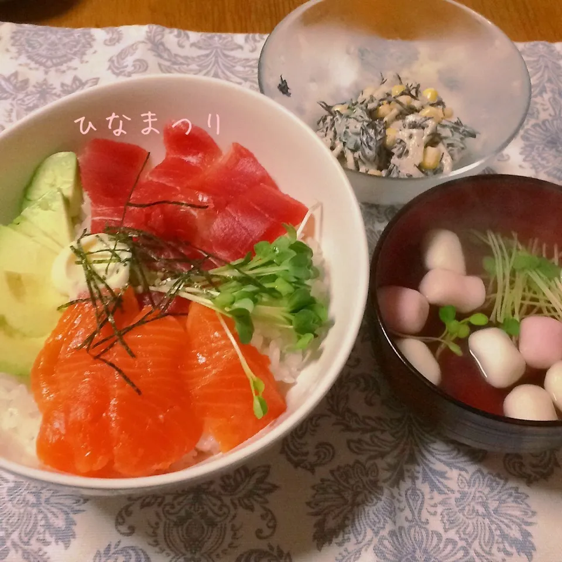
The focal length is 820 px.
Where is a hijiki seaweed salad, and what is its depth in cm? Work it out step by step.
Pixel: (394, 132)
Edge pixels: (317, 124), (474, 137)
Span in the image = √((474 - 317)² + (137 - 124)²) = 158 px
Actual span ≈ 8.4 cm
Distance from the camera = focal length · actual span / span in the image = 820 · 8.4 / 158 = 43.6 cm
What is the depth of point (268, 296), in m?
0.363
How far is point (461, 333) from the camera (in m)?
0.384
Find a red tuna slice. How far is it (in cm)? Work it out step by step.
Pixel: (253, 221)
Edge pixels: (211, 244), (294, 199)
Span in the image = √((294 - 211)² + (244 - 199)²) = 94 px
Actual span ≈ 4.5 cm
Distance from the camera = focal length · actual span / span in the image = 820 · 4.5 / 94 = 39.3 cm
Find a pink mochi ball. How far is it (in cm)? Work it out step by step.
Pixel: (403, 309)
Edge pixels: (378, 289), (424, 325)
Span in the image = √((424 - 378)² + (325 - 289)²) = 58 px
Actual span ≈ 2.6 cm
Distance from the camera = focal length · actual span / span in the image = 820 · 2.6 / 58 = 36.8 cm
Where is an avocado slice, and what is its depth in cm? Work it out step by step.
Pixel: (56, 180)
Edge pixels: (21, 202), (78, 170)
Span in the image = √((78 - 21)² + (202 - 170)²) = 65 px
Actual span ≈ 3.1 cm
Distance from the camera = focal length · actual span / span in the image = 820 · 3.1 / 65 = 39.1 cm
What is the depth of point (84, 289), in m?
0.362
